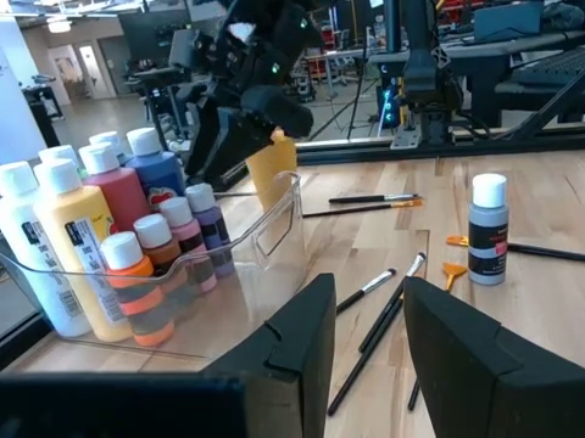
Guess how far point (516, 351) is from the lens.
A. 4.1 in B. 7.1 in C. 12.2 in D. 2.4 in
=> D
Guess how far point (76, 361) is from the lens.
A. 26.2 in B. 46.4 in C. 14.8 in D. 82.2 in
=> C
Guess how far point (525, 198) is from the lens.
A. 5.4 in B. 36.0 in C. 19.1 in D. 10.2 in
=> C
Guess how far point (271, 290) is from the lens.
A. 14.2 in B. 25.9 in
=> A
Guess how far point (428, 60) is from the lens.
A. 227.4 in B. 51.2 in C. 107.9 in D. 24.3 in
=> D
